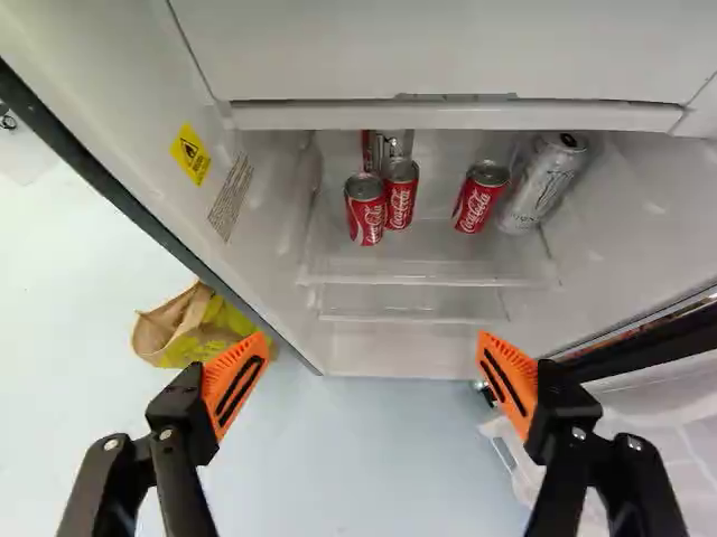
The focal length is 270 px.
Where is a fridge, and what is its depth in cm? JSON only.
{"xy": [272, 86], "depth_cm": 17.3}
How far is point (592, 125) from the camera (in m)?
0.195
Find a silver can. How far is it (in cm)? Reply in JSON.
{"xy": [558, 157], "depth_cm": 31.4}
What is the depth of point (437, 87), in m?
0.173
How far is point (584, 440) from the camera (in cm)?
10.1
